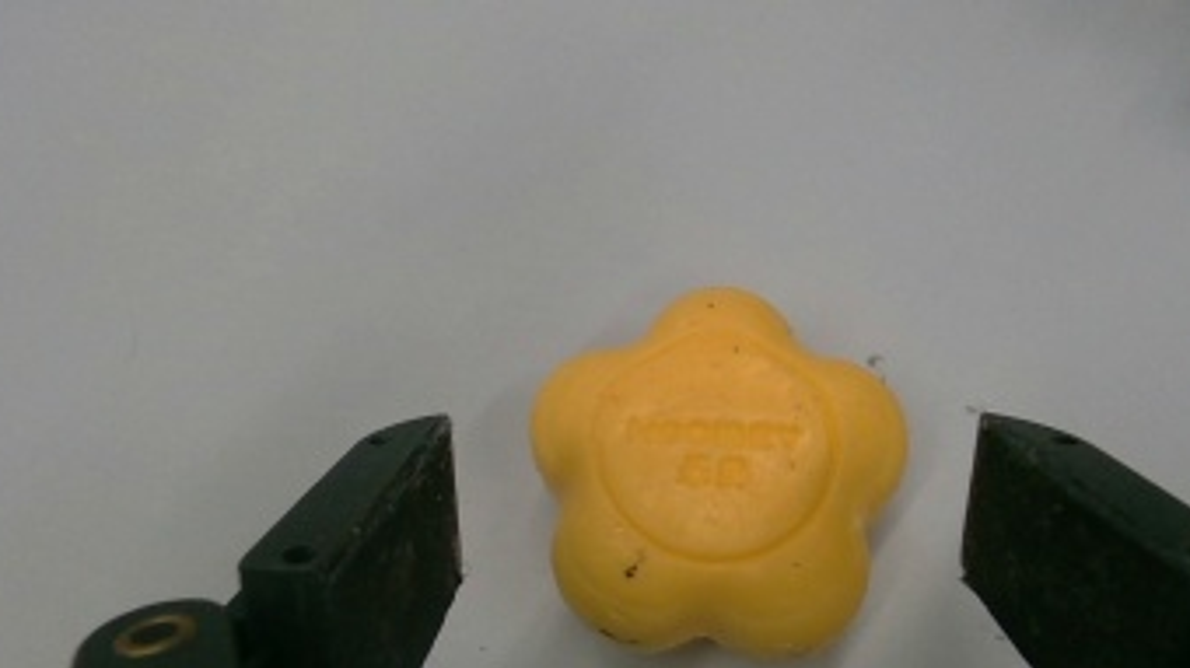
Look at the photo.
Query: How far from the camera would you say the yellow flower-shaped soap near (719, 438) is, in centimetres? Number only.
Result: 12.2
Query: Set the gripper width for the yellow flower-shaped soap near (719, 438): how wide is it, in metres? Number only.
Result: 0.059
